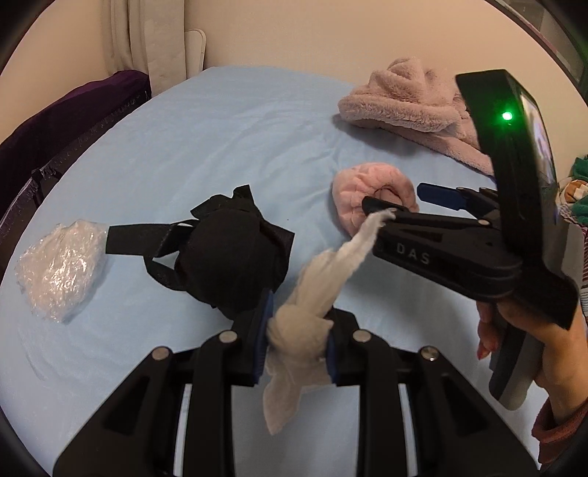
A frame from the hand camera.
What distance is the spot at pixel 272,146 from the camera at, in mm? 305mm
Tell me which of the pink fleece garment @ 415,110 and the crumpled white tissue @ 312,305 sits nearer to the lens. The crumpled white tissue
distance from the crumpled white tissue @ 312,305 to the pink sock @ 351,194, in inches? 5.2in
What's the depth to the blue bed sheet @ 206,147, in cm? 29.5cm
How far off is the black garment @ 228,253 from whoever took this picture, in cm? 13.0cm
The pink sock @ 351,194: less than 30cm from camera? Yes
